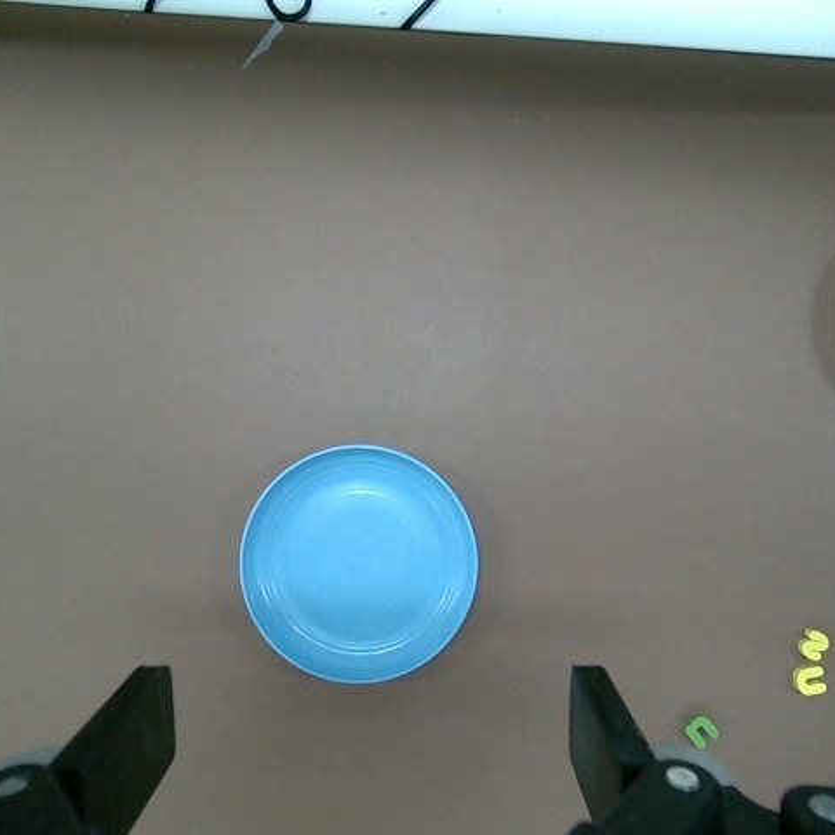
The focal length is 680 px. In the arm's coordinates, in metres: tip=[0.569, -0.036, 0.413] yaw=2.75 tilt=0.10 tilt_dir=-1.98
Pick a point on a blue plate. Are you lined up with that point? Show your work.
Blue plate: at (359, 547)
Spot straight below the gripper: (404, 502)
Error right in the picture ≈ -0.040 m
Error up in the picture ≈ -0.037 m
Picture right, in the arm's axes = (cos(yaw), sin(yaw)) = (cos(2.75), sin(2.75)) = (-0.924, 0.382)
Picture up, in the arm's axes = (-sin(yaw), cos(yaw)) = (-0.382, -0.924)
Move = error right · picture right + error up · picture up = -0.040 · (-0.924, 0.382) + (-0.037) · (-0.382, -0.924) = (0.051, 0.019) m
Target = tip + move = (0.569, -0.036) + (0.051, 0.019) = (0.620, -0.017) m
Length of the move = √(0.051² + 0.019²) = 0.054 m
Lined up (within 0.02 m)? 0.054 ≥ 0.02, so no
